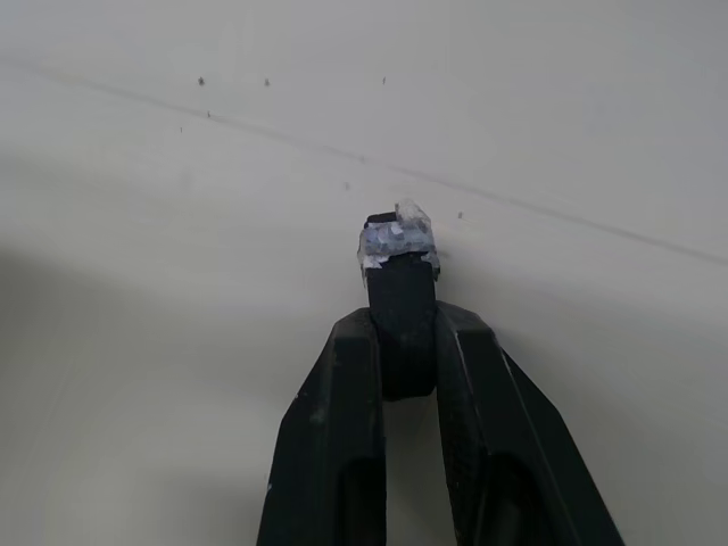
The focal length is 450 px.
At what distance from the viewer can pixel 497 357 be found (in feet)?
0.23

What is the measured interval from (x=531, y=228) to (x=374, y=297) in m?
0.05

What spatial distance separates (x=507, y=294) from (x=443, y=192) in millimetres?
33

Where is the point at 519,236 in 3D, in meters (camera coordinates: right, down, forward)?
(0.042, -0.010, 0.116)

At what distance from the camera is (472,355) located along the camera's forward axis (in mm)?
72

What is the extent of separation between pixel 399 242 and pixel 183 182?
0.07m

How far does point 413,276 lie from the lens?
0.09 meters

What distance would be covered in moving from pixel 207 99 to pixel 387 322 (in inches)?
3.98

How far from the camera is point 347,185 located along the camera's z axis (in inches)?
4.90

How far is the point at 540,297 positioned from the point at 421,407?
0.129 ft

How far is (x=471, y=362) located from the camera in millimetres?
70

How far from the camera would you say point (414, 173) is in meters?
0.13

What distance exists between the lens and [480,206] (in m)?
0.12

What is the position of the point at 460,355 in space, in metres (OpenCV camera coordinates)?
(0.016, 0.013, 0.072)

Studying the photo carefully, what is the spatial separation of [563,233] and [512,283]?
0.070 ft

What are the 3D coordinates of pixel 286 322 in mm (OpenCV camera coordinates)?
(-17, 12, 107)

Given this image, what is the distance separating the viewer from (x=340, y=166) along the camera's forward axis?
0.13 metres

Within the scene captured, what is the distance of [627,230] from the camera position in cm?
11.8
